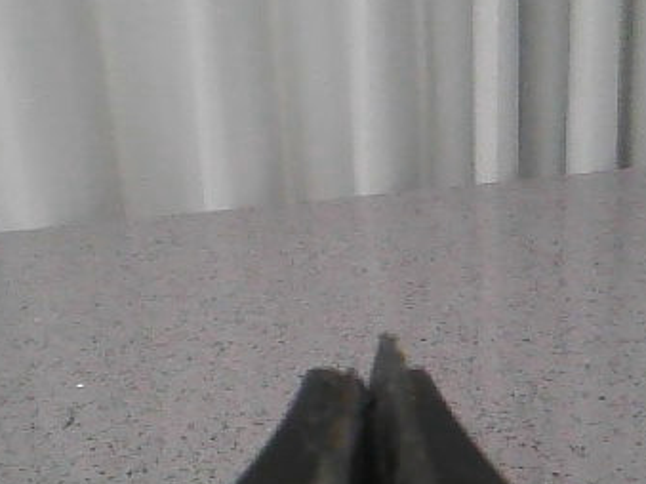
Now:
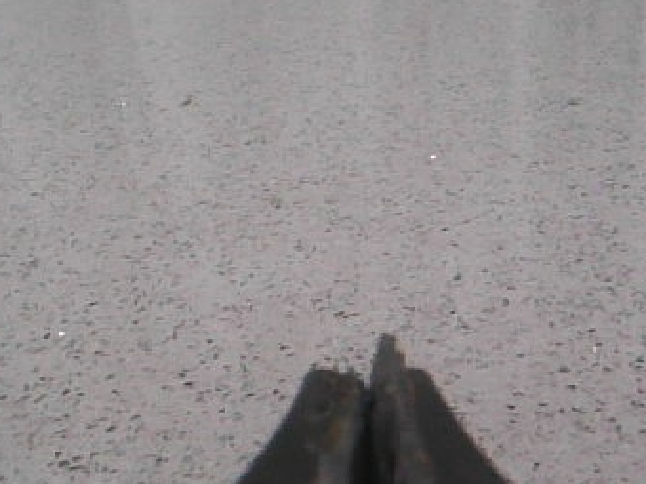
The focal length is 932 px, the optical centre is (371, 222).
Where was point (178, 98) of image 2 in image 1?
[57, 414]
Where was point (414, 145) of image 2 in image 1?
hidden
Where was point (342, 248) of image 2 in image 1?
out of view
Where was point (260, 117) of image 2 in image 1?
[135, 436]
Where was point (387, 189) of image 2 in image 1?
out of view
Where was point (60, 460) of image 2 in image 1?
out of view
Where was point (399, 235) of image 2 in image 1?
out of view
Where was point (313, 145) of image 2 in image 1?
[186, 471]
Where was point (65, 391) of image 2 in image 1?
out of view
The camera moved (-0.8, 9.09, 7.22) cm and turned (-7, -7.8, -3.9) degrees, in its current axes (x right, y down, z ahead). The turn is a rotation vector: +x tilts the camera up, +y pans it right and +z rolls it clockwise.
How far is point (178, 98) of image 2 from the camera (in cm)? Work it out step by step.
Match in image 1: (57, 414)
Lens distortion: small
Without the rotation = (57, 414) rotated by (7, 7.8, 3.9) degrees = (189, 277)
Shift in y = 277 − 98 = 179 px
Pixels from centre = 277 − 222 = 55 px
Depth = (focal length × move down − pixels from centre × move ahead) / shift = (932 × 9.09 − 55 × 7.22) / 179 = (8471.88 − 397.1) / 179 = 8074.78 / 179 = 45.1 cm
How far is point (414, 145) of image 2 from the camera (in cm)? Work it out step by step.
Match in image 1: hidden, so can't triangulate
Depth ≈ 38.6 cm
